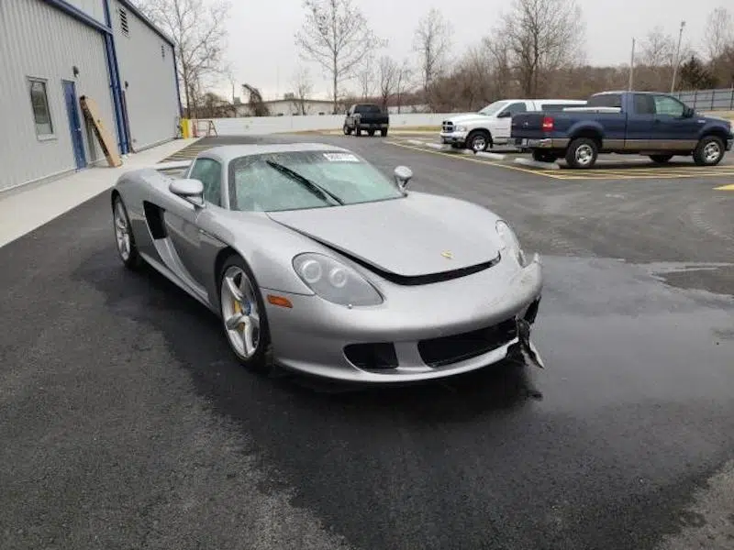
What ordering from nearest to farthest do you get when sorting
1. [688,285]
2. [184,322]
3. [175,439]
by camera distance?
[175,439] → [184,322] → [688,285]

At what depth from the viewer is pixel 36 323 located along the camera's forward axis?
4.18 meters

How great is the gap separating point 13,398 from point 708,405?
3.68 meters

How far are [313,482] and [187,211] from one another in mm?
2411

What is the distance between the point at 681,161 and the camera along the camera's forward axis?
1638 centimetres

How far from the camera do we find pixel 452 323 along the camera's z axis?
9.02ft

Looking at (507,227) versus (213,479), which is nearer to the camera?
(213,479)

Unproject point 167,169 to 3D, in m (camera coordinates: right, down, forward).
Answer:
(-1.99, -1.06, 5.70)

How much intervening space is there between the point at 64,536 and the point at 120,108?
66.9ft

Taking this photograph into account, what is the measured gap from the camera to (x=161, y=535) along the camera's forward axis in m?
2.06

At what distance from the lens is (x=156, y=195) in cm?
467

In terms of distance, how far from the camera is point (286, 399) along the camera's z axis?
303 cm

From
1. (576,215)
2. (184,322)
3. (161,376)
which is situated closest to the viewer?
(161,376)

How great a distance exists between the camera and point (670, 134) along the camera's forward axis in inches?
561

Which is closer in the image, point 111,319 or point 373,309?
point 373,309

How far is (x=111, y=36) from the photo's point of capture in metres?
19.1

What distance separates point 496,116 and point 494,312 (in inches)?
727

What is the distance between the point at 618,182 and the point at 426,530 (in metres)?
11.4

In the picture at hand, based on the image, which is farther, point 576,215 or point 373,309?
point 576,215

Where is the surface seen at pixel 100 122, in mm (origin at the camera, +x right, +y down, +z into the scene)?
(-7552, -4328, 16219)

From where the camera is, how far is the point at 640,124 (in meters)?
13.9

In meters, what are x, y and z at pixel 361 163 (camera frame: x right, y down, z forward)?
(-0.05, -0.90, 4.64)

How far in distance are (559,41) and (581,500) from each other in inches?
1935
